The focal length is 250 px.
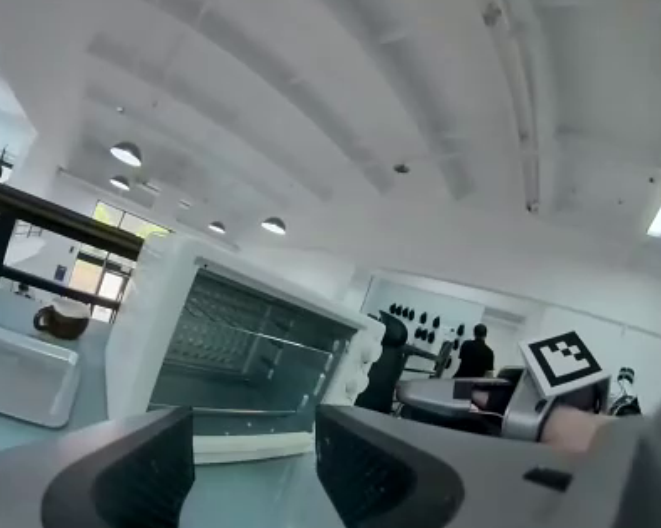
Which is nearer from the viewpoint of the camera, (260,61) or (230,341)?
(230,341)

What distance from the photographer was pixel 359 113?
3.357 m

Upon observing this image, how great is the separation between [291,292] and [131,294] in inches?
9.57

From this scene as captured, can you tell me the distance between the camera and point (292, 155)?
4.426 meters

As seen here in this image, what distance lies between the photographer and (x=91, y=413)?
0.203 m

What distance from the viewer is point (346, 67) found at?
2.705 m

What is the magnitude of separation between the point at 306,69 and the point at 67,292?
11.423 ft

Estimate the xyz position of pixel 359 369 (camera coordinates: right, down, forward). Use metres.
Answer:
(0.062, 0.197, 0.468)

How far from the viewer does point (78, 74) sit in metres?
2.091

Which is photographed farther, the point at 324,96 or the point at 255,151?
the point at 255,151

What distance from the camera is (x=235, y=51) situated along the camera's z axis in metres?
2.568

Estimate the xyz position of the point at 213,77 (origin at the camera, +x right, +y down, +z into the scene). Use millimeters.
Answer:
(-1447, -2685, 2915)

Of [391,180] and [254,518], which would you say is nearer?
[254,518]

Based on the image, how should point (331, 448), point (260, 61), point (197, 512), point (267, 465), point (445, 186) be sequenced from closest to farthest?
point (331, 448) → point (197, 512) → point (267, 465) → point (260, 61) → point (445, 186)

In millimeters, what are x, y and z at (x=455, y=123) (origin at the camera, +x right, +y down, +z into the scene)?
(1644, -1755, 3070)

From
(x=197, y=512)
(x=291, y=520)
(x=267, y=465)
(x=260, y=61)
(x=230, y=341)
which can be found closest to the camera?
(x=197, y=512)

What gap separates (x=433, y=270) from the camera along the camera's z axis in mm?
4367

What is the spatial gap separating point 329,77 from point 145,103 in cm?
290.3

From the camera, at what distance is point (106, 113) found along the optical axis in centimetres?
294.9

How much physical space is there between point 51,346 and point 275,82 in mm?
3848

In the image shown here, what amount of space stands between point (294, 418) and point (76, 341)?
0.481 metres

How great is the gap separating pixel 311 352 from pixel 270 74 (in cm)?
370.9

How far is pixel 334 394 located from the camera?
1.431 ft
